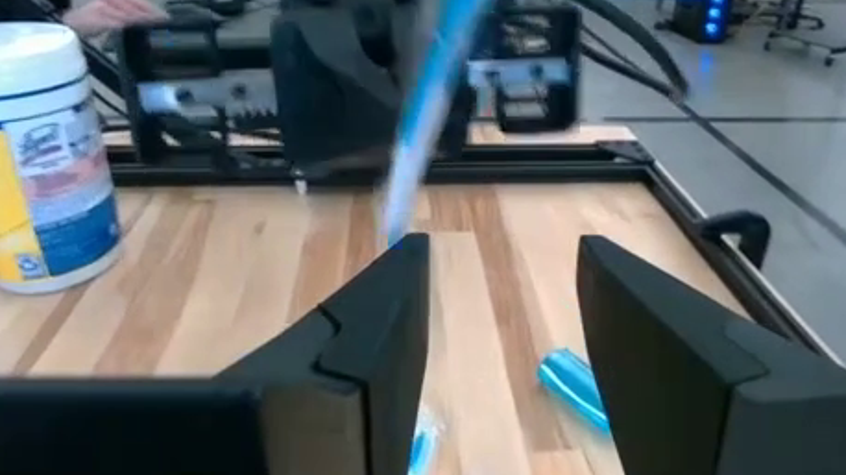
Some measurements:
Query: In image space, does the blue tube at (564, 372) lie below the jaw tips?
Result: yes
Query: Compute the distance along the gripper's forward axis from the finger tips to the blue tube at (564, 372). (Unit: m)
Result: 0.256 metres
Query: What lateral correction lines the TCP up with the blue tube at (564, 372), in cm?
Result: 7.4 centimetres right
